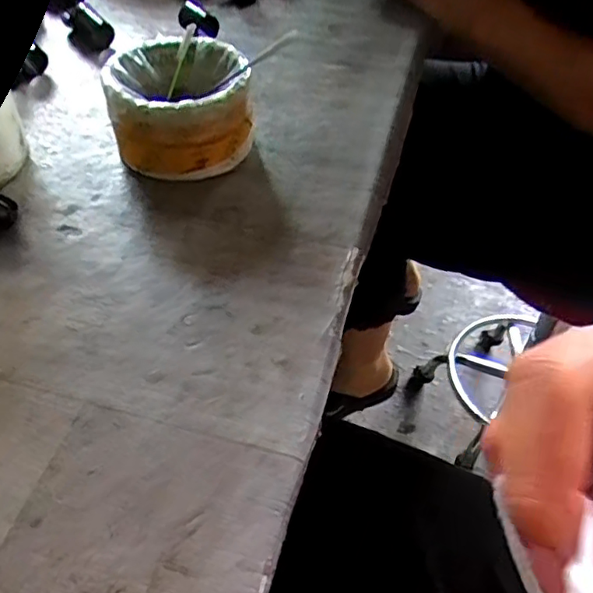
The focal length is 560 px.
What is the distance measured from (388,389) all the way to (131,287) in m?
0.63

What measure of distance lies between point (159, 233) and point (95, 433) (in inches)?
4.74

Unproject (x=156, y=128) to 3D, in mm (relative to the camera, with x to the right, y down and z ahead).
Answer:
(-78, -94, 313)

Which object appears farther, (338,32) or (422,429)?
(422,429)

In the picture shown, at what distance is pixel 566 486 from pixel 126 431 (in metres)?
0.17

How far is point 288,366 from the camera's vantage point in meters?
0.26

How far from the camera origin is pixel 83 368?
0.25m

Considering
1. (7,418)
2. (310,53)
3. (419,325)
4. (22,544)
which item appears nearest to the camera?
(22,544)

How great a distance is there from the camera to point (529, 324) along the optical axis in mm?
1053

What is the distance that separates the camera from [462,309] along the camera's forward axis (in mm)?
1213

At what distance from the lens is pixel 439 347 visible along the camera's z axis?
118.2 centimetres

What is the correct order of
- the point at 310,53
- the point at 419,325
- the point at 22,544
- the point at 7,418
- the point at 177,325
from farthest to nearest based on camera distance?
the point at 419,325 → the point at 310,53 → the point at 177,325 → the point at 7,418 → the point at 22,544

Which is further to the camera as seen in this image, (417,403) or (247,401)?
(417,403)

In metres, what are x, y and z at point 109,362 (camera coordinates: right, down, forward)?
(-0.085, 0.030, 0.255)

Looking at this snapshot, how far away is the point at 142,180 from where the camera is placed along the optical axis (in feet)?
1.12

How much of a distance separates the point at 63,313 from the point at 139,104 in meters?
0.12

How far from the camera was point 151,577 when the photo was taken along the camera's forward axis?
0.648 feet

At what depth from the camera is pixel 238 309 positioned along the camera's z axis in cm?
27.7

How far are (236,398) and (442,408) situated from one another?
91.3 centimetres

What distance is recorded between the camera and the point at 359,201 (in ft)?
1.09

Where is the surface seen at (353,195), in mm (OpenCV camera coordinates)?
(34, -60, 336)

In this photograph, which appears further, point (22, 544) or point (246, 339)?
point (246, 339)

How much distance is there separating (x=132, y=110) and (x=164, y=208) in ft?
0.18
